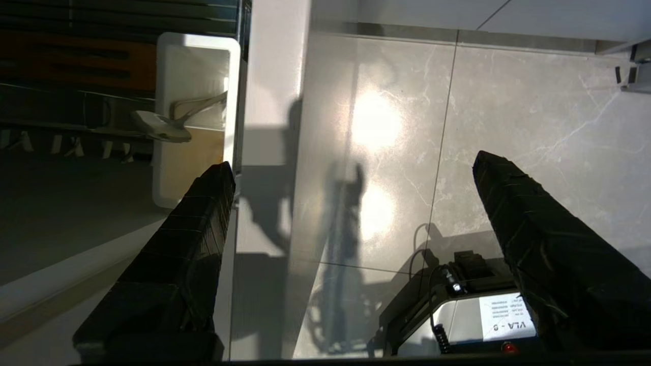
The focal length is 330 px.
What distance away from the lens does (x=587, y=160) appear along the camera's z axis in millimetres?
794

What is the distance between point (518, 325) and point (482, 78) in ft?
1.776

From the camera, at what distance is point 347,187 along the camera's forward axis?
844 millimetres

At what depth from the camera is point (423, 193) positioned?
32.78 inches

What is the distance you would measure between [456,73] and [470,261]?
1.483 feet

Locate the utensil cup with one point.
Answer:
[195,117]

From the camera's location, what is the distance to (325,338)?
3.174ft

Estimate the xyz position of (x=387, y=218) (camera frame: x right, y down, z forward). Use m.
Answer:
(0.158, 0.079, 0.852)

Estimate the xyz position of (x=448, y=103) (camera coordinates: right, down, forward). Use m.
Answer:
(0.292, -0.200, 0.791)

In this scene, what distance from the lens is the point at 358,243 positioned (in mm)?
872

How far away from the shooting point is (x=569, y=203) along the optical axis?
82.9 cm

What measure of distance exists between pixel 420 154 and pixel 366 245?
270 millimetres

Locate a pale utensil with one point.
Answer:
[167, 126]

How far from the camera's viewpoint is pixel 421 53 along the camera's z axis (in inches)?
30.60

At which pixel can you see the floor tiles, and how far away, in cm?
[457,126], 79.9 cm

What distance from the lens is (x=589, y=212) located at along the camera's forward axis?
834mm

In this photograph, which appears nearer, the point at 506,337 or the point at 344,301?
the point at 506,337

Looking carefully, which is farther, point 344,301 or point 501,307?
point 344,301

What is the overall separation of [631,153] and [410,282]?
0.618 m
